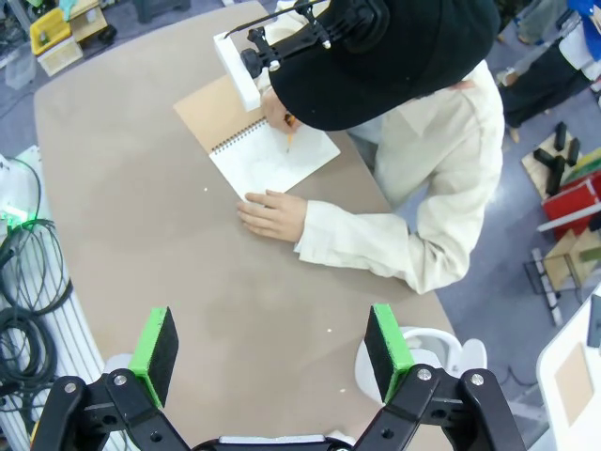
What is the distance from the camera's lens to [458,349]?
45.1 cm

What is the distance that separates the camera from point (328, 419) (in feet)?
1.74

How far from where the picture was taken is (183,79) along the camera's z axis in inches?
24.90

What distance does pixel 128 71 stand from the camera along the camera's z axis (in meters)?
0.62

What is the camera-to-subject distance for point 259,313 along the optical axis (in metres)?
0.56

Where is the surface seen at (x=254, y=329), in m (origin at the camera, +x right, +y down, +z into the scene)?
(-0.076, 0.157, 0.549)

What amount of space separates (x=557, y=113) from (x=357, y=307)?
2647 millimetres

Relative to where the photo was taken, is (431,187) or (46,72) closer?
(431,187)

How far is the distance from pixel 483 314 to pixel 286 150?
1474mm

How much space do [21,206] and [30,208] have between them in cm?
3.7

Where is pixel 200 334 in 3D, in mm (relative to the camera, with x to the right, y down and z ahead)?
(-166, 165, 534)

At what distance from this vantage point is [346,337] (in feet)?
1.86

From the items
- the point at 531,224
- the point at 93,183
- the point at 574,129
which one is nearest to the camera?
the point at 93,183

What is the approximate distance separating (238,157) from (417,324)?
45.0cm

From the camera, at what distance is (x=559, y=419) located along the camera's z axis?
58.8cm

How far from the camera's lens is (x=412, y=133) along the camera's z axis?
54.9 centimetres

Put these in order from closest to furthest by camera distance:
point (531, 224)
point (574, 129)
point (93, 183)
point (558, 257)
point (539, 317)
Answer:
point (93, 183) < point (558, 257) < point (539, 317) < point (531, 224) < point (574, 129)

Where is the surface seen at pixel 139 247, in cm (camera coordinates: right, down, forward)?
(-28.1, 2.3, 55.0)

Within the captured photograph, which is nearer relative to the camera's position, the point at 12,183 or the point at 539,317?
the point at 12,183

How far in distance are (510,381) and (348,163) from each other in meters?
1.66

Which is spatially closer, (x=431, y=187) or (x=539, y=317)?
(x=431, y=187)

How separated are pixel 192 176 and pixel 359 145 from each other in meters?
0.37

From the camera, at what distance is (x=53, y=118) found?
57.2 centimetres
